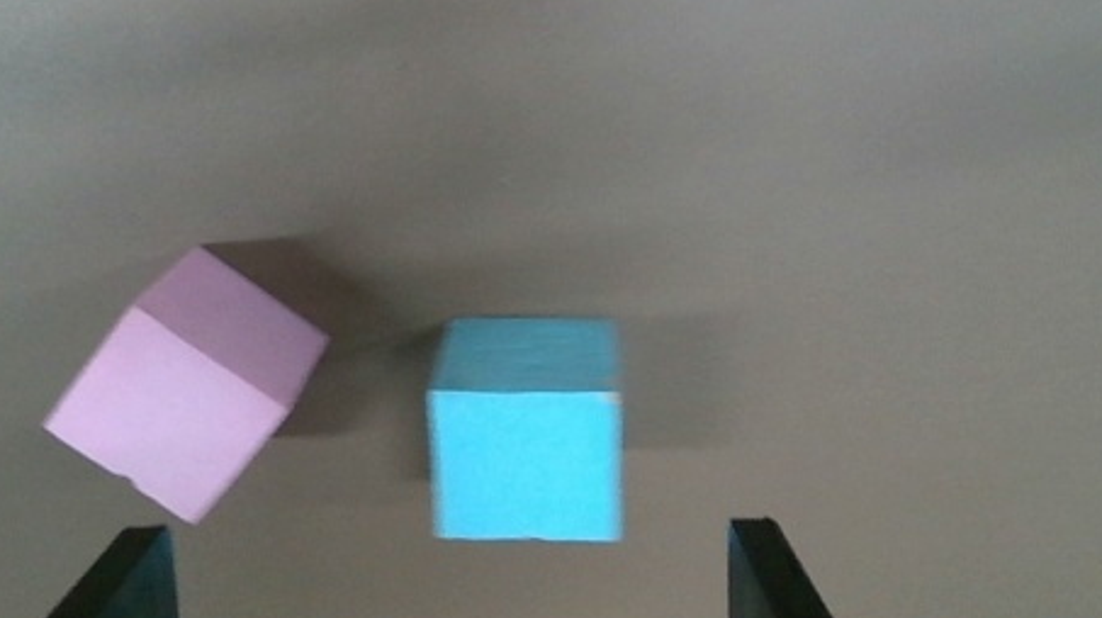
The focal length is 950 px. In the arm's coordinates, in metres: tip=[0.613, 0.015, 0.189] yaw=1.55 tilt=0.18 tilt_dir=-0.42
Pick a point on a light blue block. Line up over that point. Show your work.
Light blue block: pixel (524, 424)
Where the gripper would land: (518, 208)
Gap right in the image: about 0.004 m
Gap up in the image: about -0.057 m
Image right, in the arm's axes = (cos(yaw), sin(yaw)) = (cos(1.55), sin(1.55)) = (0.021, 1.000)
Image up, in the arm's axes = (-sin(yaw), cos(yaw)) = (-1.000, 0.021)
Move = gap right * image right + gap up * image up = 0.004 * (0.021, 1.000) + (-0.057) * (-1.000, 0.021) = (0.057, 0.003) m
Goal = tip + move = (0.613, 0.015) + (0.057, 0.003) = (0.670, 0.018) m
Length of the move = sqrt(0.057^2 + 0.003^2) = 0.057 m
Lined up to begin with (within 0.02 m)? 0.057 >= 0.02, so no
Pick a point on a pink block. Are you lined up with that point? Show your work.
Pink block: pixel (190, 375)
Where the gripper would land: (518, 208)
Gap right in the image: about -0.106 m
Gap up in the image: about -0.042 m
Image right, in the arm's axes = (cos(yaw), sin(yaw)) = (cos(1.55), sin(1.55)) = (0.021, 1.000)
Image up, in the arm's axes = (-sin(yaw), cos(yaw)) = (-1.000, 0.021)
Move = gap right * image right + gap up * image up = -0.106 * (0.021, 1.000) + (-0.042) * (-1.000, 0.021) = (0.040, -0.107) m
Goal = tip + move = (0.613, 0.015) + (0.040, -0.107) = (0.653, -0.092) m
Length of the move = sqrt(0.040^2 + (-0.107)^2) = 0.114 m
Lined up (within 0.02 m)? 0.114 >= 0.02, so no
